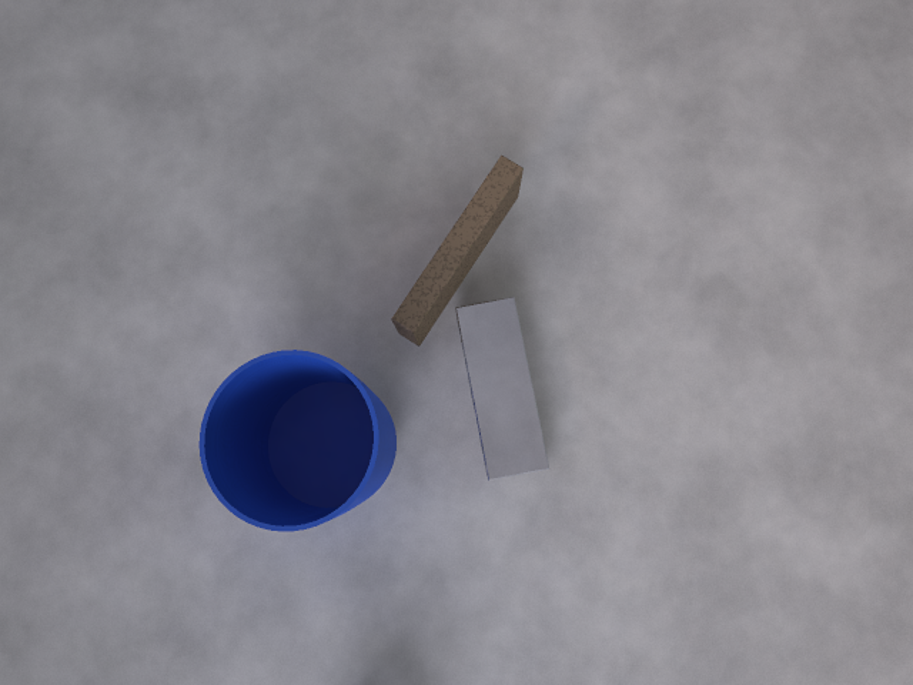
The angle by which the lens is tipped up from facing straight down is 9°.
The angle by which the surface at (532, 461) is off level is 0°.
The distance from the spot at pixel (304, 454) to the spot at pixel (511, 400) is 5.4 inches.
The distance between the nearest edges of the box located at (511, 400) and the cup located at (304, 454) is 2.1 inches.
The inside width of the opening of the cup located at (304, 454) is 3.3 inches.
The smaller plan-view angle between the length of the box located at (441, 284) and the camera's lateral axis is 57°.
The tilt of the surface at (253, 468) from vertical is 1°.
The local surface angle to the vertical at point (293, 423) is 90°.
